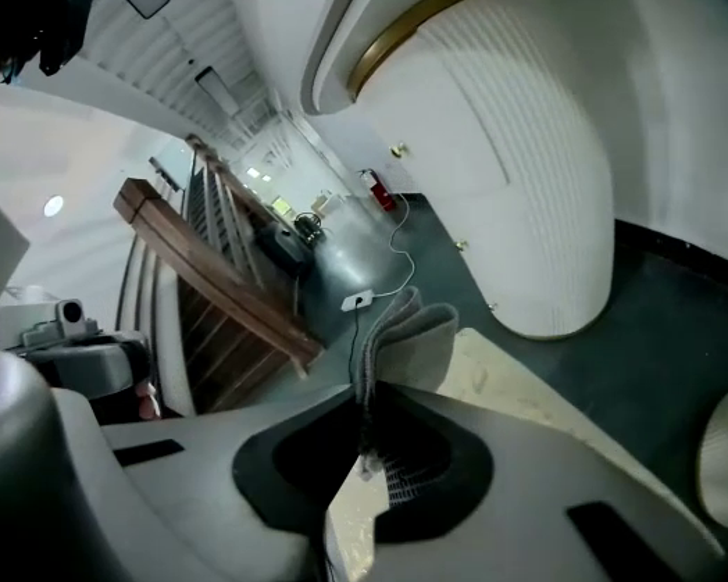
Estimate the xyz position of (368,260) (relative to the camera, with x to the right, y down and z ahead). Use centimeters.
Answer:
(3.6, -23.2, 157.7)

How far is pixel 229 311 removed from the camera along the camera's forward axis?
0.93m

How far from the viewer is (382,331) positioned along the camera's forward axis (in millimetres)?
112

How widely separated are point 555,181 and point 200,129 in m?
3.94

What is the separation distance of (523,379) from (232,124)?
451.1 cm

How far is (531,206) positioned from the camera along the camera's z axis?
0.24m

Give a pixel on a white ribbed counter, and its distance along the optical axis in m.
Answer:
(539, 179), 0.205 m

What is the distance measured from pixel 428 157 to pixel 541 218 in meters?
0.20

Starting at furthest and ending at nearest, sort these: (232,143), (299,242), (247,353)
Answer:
1. (232,143)
2. (299,242)
3. (247,353)

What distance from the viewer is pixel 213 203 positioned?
142.4cm

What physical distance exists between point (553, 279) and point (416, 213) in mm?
1397

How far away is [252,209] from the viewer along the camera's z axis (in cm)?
249.7

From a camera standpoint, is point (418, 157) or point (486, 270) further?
point (486, 270)

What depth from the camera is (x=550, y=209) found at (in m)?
0.23

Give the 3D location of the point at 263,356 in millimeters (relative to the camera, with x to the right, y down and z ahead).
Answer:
(-663, 436, 1295)

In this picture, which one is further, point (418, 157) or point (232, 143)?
point (232, 143)

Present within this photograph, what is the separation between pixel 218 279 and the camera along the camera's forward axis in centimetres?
86.2

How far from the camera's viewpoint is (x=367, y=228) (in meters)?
2.04
